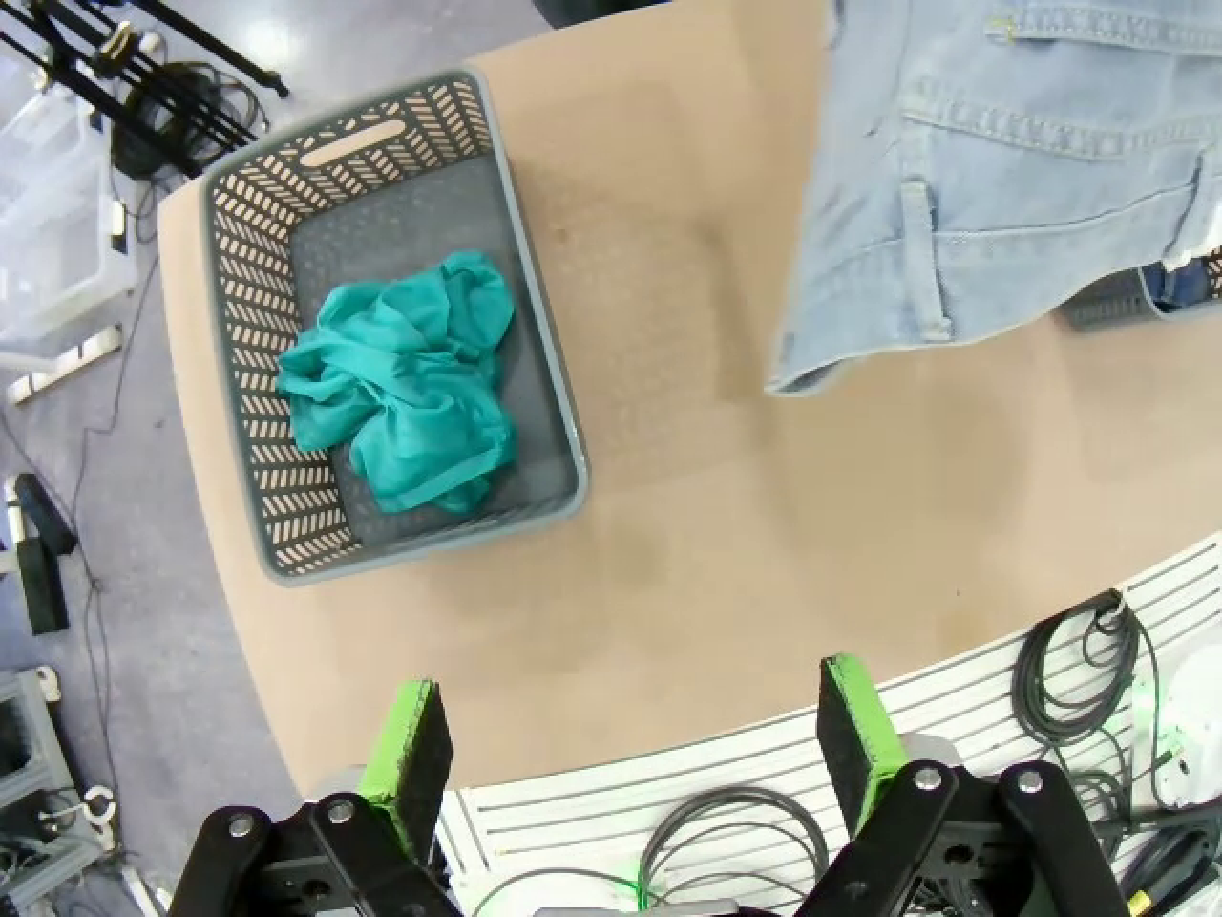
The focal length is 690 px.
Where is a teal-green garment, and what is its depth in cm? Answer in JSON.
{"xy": [396, 367], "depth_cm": 40.0}
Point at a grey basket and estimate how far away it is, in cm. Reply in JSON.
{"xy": [396, 182], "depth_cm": 52.1}
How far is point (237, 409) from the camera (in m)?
0.42
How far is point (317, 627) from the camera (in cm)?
53.9
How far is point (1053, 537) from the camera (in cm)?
49.2
